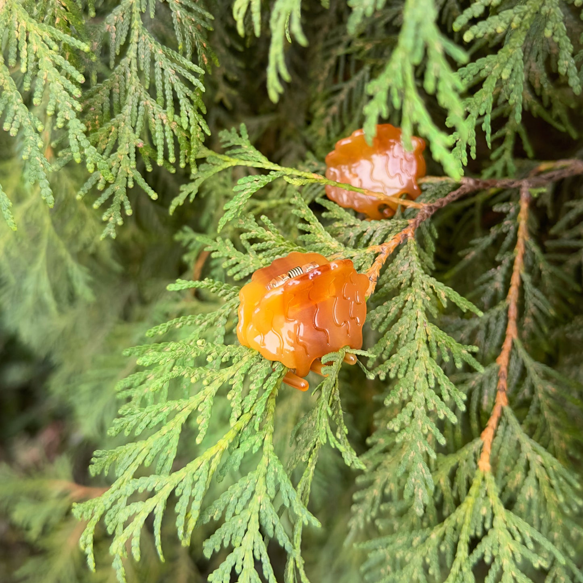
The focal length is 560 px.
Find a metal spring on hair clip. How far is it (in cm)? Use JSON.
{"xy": [291, 274], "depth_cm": 15.2}
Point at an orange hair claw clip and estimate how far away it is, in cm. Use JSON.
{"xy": [303, 312], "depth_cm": 15.2}
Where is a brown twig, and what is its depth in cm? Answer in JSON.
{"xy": [510, 335], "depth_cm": 19.6}
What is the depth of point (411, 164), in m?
0.191
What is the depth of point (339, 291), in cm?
15.5
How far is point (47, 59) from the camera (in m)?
0.160
